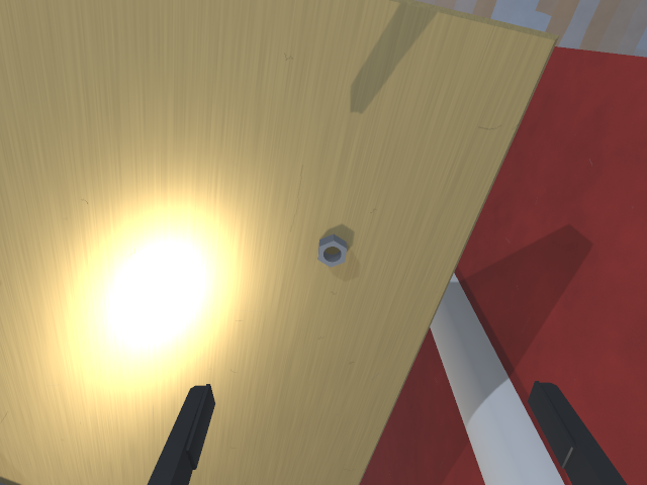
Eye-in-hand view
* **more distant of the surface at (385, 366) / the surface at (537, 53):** the surface at (385, 366)
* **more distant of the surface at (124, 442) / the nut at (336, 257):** the surface at (124, 442)
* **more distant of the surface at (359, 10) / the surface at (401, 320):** the surface at (401, 320)
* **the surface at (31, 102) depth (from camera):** 15.4 centimeters
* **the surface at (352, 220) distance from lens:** 18.1 centimeters
